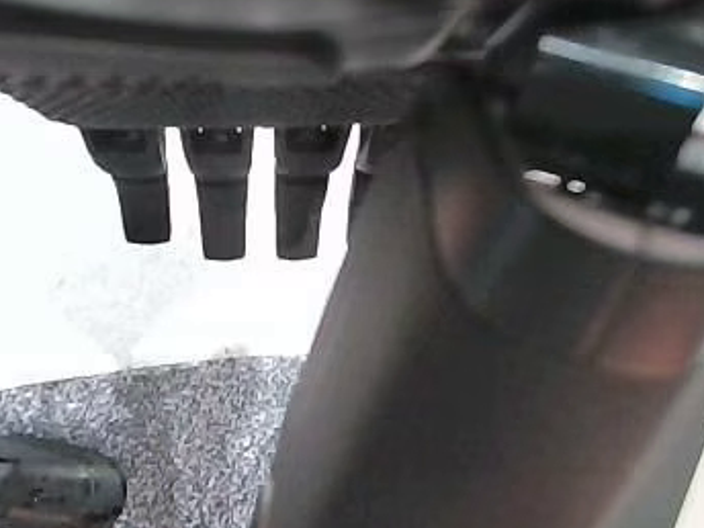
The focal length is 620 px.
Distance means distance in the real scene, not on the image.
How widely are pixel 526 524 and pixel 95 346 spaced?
50.3cm

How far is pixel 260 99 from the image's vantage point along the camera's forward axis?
0.074 metres

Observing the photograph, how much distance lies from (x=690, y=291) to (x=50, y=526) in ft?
1.650

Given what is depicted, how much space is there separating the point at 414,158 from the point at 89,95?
0.133 feet

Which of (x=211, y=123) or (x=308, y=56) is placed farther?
(x=211, y=123)

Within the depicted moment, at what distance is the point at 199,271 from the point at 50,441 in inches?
7.52

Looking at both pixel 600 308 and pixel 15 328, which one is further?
pixel 15 328

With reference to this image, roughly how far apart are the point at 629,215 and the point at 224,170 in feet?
0.430

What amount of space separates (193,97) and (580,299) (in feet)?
0.163

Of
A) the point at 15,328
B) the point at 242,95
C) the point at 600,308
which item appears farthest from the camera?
the point at 15,328

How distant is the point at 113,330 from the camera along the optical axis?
20.20 inches

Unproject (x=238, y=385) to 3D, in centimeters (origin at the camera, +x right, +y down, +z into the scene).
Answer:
(-10.1, 10.9, 53.7)

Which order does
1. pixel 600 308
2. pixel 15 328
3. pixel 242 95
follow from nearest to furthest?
pixel 600 308 → pixel 242 95 → pixel 15 328

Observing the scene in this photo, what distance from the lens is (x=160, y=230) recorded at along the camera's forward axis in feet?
0.553

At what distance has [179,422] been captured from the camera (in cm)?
51.0

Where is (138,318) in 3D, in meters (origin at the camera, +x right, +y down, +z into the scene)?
(-0.188, 0.048, 0.523)

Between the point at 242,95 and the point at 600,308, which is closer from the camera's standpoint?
the point at 600,308

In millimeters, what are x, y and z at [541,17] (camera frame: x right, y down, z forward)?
(16, -21, 57)

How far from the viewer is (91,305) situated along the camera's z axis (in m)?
0.511

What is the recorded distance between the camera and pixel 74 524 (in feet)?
1.464

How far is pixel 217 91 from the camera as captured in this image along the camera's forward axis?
7.3cm

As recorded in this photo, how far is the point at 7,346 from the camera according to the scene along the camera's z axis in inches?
18.87

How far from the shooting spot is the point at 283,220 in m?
0.189
